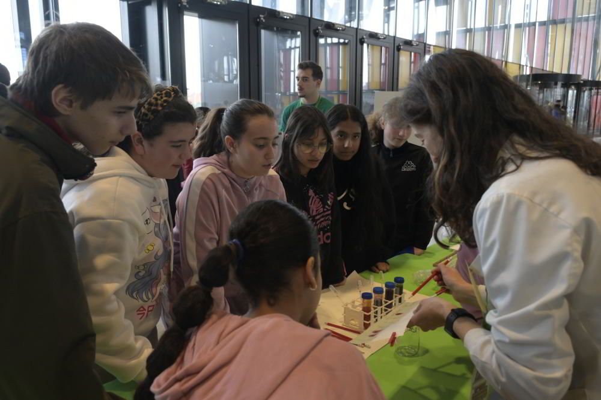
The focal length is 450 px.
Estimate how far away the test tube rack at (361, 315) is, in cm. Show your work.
Opposite edges: (343, 324), (402, 304)
True span ≈ 18.8 cm
Span in the image = √((402 − 343)² + (324 − 304)²) = 62 px
Depth = focal length × true span / span in the image = 450 × 18.8 / 62 = 136.5 cm
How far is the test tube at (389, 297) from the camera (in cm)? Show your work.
Opposite edges: (390, 281), (388, 312)
True span ≈ 10.3 cm
Span in the image = √((390 − 388)² + (312 − 281)²) = 31 px
Depth = focal length × true span / span in the image = 450 × 10.3 / 31 = 149.5 cm
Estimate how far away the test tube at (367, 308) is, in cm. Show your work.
Opposite edges: (366, 291), (366, 329)
True span ≈ 11.1 cm
Span in the image = 329 − 291 = 38 px
Depth = focal length × true span / span in the image = 450 × 11.1 / 38 = 131.4 cm
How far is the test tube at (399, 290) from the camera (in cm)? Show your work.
Opposite edges: (398, 276), (400, 303)
True span ≈ 9.1 cm
Span in the image = √((400 − 398)² + (303 − 276)²) = 27 px
Depth = focal length × true span / span in the image = 450 × 9.1 / 27 = 151.7 cm
